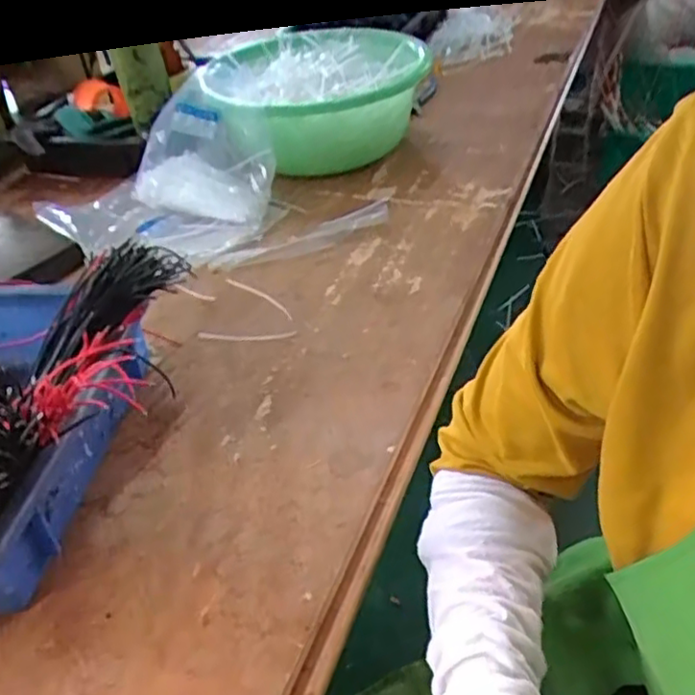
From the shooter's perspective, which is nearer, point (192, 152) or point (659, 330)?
point (659, 330)

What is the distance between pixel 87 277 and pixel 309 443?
0.24 metres

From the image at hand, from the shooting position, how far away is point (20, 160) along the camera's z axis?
971 mm

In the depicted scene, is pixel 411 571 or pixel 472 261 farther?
pixel 472 261

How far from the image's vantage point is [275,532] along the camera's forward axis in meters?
0.47

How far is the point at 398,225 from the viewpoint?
2.564ft

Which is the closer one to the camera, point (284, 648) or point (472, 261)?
point (284, 648)

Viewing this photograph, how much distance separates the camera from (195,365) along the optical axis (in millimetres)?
617

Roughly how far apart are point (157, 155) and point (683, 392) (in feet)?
2.46

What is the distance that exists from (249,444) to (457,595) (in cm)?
22.5

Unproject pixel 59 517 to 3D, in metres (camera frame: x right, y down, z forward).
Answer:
(-0.211, 0.125, 0.482)

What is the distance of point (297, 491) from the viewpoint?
50.0 centimetres

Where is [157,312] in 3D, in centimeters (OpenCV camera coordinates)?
(-19.5, -3.6, 67.7)

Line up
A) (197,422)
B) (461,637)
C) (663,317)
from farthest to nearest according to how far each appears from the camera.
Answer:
(197,422), (461,637), (663,317)

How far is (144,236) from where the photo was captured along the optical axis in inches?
31.27

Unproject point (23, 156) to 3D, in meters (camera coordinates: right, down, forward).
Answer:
(-0.470, -0.276, 0.953)

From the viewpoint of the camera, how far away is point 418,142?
3.137ft

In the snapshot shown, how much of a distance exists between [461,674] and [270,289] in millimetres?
467

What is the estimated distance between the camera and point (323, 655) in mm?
413

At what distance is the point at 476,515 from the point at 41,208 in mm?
687

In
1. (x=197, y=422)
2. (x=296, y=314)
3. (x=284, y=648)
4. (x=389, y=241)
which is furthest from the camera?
(x=389, y=241)

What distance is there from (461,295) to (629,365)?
1.207ft

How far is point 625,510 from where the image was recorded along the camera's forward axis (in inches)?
13.81
